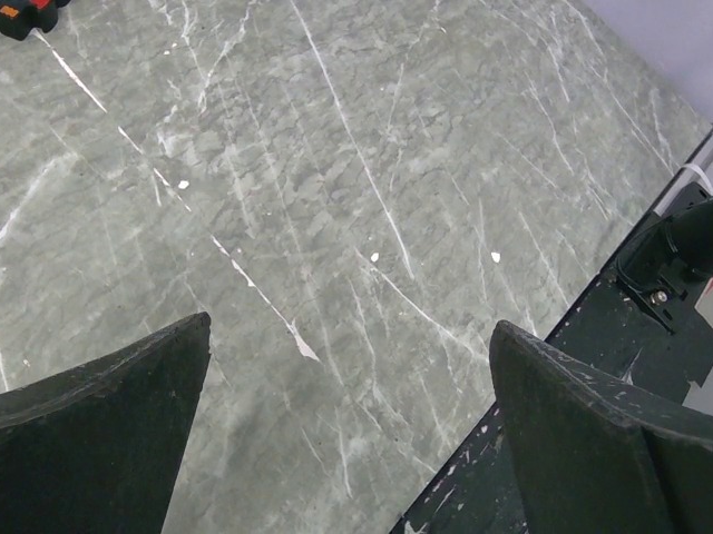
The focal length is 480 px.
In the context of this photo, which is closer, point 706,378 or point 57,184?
point 57,184

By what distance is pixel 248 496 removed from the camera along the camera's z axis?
26.5 cm

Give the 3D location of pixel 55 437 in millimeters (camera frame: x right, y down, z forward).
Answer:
(-48, 27, 78)

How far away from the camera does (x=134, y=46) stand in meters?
0.369

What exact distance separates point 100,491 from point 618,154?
0.555m

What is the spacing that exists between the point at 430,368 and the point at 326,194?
0.491 feet

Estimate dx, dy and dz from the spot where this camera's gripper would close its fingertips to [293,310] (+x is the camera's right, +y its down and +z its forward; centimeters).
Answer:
(-3.9, 1.1, 16.9)

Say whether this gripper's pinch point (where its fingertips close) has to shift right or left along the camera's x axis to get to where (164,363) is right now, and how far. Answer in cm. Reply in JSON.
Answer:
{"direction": "left", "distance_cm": 4.4}

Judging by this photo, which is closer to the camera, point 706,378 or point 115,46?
point 115,46

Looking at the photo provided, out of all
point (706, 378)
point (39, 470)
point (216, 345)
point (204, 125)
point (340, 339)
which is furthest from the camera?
point (706, 378)

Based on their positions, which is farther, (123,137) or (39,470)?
(123,137)

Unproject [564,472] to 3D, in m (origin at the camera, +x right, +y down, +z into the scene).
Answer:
(0.040, 0.040, 0.091)

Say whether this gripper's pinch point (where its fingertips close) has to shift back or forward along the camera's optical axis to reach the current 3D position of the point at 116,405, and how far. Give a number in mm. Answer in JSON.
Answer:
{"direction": "back", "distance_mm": 53}

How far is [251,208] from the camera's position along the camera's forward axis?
34.1 centimetres

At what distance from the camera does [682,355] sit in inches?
15.91

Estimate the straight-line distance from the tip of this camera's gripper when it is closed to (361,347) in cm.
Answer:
17.6

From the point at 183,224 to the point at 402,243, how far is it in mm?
158

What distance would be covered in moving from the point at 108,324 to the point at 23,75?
19.0 centimetres

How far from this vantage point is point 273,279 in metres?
0.323

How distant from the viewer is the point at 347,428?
29.6 centimetres

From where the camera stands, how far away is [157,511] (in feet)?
0.377

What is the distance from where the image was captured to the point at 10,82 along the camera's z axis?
0.324 meters

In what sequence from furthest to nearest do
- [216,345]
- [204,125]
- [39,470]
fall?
[204,125] > [216,345] > [39,470]

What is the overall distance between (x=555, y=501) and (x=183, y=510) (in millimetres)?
220

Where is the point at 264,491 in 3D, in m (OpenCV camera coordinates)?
(-0.051, 0.125, 0.268)

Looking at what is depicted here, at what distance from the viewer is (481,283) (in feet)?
1.234

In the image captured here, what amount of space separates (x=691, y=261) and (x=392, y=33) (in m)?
0.356
